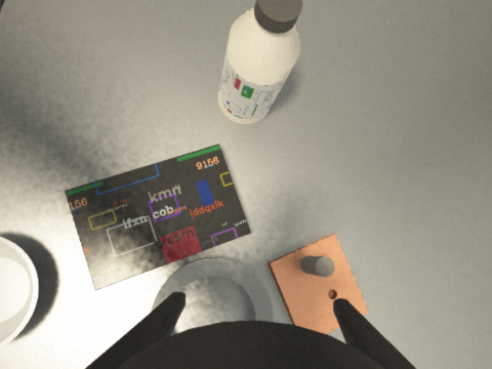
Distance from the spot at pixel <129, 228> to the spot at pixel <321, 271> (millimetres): 171 millimeters
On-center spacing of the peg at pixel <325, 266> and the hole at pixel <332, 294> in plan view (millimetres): 37 millimeters
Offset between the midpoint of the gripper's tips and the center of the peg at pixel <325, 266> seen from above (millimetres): 84 millimeters
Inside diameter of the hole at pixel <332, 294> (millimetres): 9 millimeters
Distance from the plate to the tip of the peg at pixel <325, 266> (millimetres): 44 millimeters
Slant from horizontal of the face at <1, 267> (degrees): 0 degrees
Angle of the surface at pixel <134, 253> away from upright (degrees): 90 degrees
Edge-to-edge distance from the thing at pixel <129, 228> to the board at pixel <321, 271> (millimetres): 34 millimeters
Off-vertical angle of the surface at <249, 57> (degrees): 26 degrees
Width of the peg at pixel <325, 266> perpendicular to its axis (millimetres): 17 millimeters
